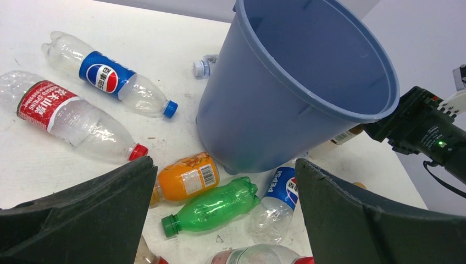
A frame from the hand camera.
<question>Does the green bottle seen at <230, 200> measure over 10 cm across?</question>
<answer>No.</answer>
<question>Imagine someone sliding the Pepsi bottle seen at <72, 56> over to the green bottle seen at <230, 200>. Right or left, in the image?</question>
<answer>right</answer>
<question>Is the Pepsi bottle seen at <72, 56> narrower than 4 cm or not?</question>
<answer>No.</answer>
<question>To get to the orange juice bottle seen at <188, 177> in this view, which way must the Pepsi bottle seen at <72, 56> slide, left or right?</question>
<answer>right</answer>
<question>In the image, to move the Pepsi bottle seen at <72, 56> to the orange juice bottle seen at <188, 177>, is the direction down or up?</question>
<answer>down</answer>
